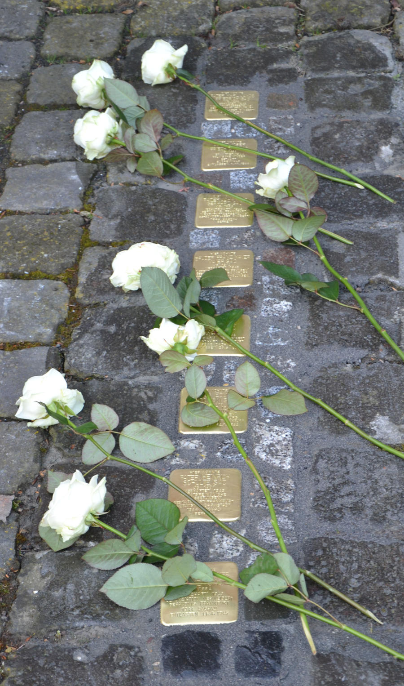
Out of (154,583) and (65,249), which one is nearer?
(154,583)

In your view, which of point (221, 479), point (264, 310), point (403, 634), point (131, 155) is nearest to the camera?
point (403, 634)

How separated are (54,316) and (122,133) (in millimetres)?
752

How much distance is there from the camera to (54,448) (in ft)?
5.63

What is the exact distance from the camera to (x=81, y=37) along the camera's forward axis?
290cm

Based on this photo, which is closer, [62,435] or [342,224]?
[62,435]

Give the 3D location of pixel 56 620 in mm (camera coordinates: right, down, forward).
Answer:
(-319, 606, 1428)

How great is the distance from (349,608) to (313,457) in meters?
0.36

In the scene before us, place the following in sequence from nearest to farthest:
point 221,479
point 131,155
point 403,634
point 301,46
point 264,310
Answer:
point 403,634 < point 221,479 < point 264,310 < point 131,155 < point 301,46

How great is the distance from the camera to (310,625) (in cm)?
137

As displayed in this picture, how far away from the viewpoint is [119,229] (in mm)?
2178

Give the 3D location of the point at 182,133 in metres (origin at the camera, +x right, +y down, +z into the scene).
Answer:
(-0.07, -0.77, 2.40)

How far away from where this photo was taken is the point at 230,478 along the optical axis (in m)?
1.59

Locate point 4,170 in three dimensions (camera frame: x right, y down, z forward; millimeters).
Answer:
(-734, -642, 2426)

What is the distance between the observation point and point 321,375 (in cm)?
175

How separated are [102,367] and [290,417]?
1.81ft

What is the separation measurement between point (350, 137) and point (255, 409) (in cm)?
116

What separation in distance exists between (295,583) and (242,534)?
8.4 inches

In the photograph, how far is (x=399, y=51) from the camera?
262 centimetres

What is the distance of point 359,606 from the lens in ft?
4.34

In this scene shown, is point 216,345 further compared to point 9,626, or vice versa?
point 216,345

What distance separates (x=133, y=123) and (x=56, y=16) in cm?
113

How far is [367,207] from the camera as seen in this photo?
2.12m
